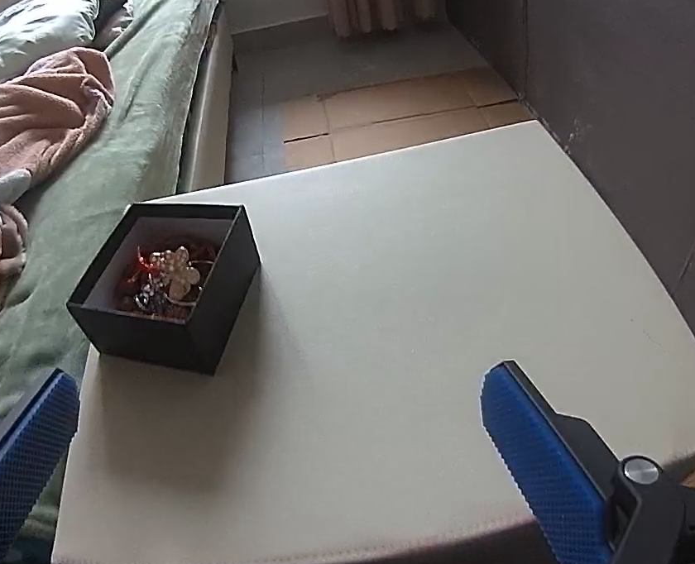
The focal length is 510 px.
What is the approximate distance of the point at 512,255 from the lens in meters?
0.380

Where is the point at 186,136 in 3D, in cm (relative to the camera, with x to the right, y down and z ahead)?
(-30.6, -27.7, 91.1)

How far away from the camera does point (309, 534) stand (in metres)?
0.263

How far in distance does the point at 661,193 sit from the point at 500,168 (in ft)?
1.790

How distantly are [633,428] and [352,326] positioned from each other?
207 mm

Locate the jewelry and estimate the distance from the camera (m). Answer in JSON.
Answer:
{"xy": [166, 278], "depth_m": 0.367}

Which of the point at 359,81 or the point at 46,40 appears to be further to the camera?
the point at 359,81

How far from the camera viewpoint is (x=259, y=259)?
414 mm

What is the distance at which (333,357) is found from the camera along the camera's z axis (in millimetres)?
347

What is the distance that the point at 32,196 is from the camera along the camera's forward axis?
1.784 ft

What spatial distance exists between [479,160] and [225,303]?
10.67 inches

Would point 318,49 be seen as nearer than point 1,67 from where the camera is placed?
No

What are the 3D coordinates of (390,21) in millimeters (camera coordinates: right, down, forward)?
(175, -923, 1657)

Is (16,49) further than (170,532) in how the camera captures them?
Yes

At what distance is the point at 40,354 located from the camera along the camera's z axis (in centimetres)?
37.5

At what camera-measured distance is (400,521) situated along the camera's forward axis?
10.35 inches

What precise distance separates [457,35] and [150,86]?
52.47 inches

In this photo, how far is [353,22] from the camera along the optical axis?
5.419 ft
